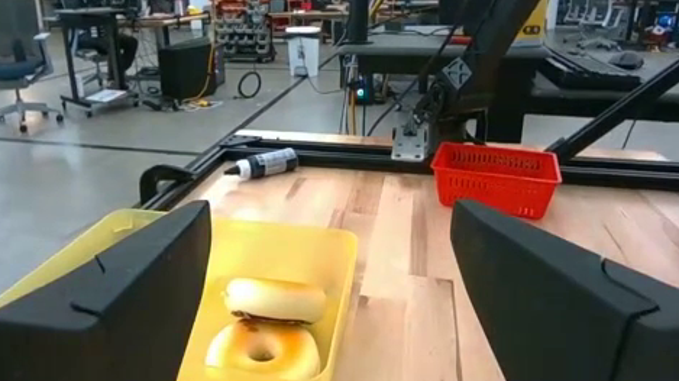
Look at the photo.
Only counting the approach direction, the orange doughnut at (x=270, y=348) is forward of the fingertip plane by 0.17 m.
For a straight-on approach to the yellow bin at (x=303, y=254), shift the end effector 0.00 m to the left and 0.21 m down.
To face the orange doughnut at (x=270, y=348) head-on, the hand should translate 0.03 m to the left and 0.21 m down.
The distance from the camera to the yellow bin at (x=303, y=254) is 0.45 m.
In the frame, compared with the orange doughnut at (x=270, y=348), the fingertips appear higher.
